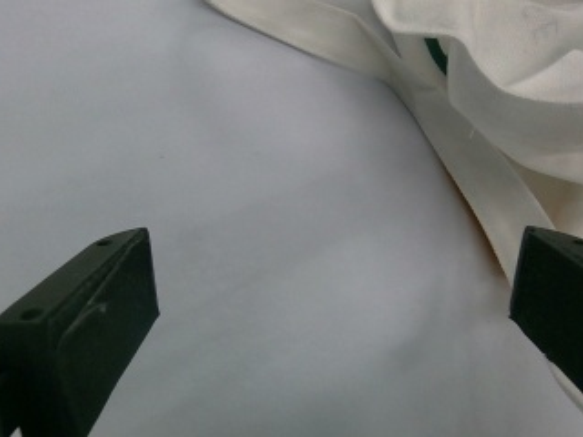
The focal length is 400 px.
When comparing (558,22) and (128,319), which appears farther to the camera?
(558,22)

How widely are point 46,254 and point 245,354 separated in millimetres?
82

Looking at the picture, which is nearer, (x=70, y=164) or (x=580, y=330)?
(x=580, y=330)

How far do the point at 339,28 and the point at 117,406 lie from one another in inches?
7.36

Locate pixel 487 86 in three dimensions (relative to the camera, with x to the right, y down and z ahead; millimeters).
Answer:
(58, -39, 116)

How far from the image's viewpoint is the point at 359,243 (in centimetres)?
17.3

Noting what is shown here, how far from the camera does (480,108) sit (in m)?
0.127

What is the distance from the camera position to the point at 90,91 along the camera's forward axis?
0.170 metres

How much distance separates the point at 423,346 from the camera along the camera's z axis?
0.163 metres

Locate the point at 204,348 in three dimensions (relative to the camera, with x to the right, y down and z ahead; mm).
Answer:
(-32, 48, 146)

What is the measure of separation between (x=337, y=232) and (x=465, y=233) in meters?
0.063

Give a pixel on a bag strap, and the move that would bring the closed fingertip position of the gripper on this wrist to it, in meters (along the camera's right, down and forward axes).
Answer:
(474, 173), offset (0.072, -0.028, 0.062)

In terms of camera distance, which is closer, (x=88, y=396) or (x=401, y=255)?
(x=88, y=396)

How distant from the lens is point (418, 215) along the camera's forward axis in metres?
0.183

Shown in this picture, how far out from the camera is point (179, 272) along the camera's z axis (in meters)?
0.153

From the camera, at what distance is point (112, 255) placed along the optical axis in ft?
0.248

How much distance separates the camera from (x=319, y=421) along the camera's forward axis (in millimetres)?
146

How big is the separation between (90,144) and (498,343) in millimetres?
192
